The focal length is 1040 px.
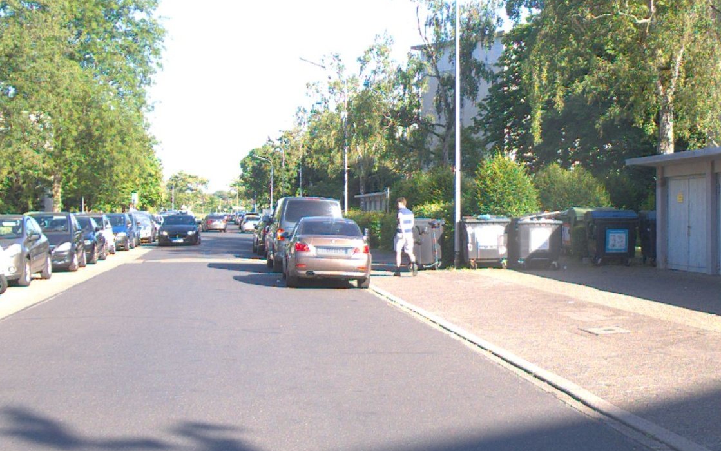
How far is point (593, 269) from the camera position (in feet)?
88.1

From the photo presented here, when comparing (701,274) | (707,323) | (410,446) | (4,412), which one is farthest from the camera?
(701,274)

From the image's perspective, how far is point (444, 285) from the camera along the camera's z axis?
22.4 metres

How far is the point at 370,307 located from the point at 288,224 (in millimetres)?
9323

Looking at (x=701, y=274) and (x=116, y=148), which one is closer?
(x=701, y=274)

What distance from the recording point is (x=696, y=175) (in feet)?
81.8

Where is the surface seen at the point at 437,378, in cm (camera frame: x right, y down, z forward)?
(76, 143, 1022)

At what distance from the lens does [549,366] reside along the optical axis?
11.0 metres

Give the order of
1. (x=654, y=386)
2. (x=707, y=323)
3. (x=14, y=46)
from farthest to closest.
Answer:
(x=14, y=46), (x=707, y=323), (x=654, y=386)

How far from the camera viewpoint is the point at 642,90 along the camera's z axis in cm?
3348

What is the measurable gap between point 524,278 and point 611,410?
49.6 ft

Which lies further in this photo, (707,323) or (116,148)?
(116,148)

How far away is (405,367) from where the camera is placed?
35.4 ft

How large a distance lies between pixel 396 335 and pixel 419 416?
5.42 metres

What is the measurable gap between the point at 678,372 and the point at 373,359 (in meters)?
3.21

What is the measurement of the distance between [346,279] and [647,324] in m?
9.50

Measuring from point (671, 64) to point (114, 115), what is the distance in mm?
55475

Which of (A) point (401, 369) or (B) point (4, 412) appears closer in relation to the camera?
(B) point (4, 412)

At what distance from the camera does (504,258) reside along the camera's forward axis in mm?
26768

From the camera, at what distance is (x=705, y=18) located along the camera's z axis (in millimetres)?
34190

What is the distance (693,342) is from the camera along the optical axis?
12.2 metres

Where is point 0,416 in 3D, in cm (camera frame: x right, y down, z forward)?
(-275, 139, 811)

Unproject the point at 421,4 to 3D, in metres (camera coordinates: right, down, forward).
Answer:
(3.04, -10.51, 51.79)
